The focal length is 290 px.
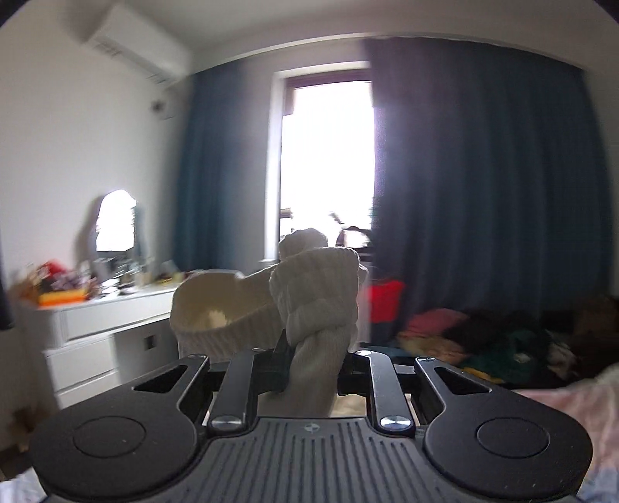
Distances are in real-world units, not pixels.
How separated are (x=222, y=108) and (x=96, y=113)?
0.985 meters

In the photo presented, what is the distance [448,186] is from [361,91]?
0.893m

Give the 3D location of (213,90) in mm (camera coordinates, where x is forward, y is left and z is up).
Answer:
(1896, 817, 1446)

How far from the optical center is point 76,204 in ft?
4.371

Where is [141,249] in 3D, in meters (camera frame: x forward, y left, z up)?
(1.914, 1.323, 0.152)

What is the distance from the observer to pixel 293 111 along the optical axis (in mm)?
1841

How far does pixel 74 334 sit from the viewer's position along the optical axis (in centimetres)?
88.8

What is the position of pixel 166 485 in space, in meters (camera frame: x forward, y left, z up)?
(0.037, 0.028, -0.041)

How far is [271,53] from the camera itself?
175.4 centimetres

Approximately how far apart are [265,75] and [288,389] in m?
2.290

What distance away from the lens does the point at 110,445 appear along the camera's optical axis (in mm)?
42

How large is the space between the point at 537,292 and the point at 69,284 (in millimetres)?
2624

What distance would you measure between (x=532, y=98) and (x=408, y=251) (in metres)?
1.320

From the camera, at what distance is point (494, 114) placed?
1.254m

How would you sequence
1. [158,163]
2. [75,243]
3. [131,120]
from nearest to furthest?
[75,243] < [131,120] < [158,163]

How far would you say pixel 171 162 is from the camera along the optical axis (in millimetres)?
2029

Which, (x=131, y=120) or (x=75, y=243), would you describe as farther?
(x=131, y=120)

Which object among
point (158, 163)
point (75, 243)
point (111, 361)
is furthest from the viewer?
point (158, 163)

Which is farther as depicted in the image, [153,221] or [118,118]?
[153,221]

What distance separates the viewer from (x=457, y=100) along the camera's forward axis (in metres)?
1.312

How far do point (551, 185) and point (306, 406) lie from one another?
6.015 ft

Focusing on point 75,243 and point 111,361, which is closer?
point 111,361

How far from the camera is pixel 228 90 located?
6.147 ft
